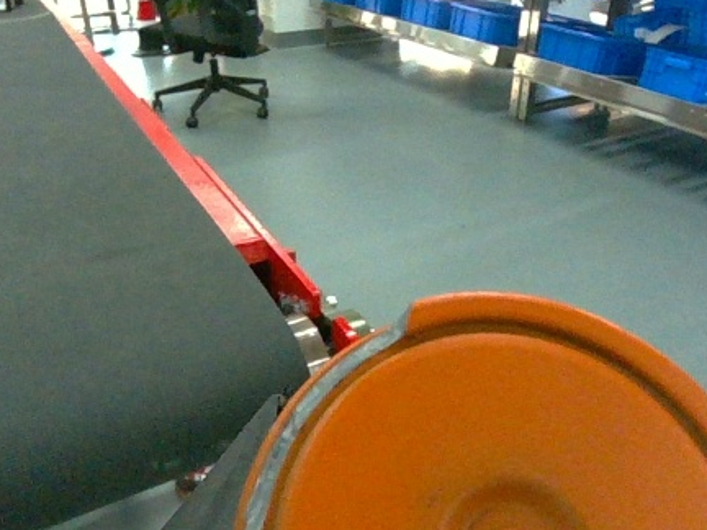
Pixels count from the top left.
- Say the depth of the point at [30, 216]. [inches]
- About 25.4 inches.
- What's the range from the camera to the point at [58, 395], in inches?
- About 16.8 inches.
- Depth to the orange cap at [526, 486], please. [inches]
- About 2.8 inches.
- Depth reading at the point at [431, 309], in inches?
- About 2.8 inches.
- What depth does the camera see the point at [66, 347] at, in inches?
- About 18.4 inches.
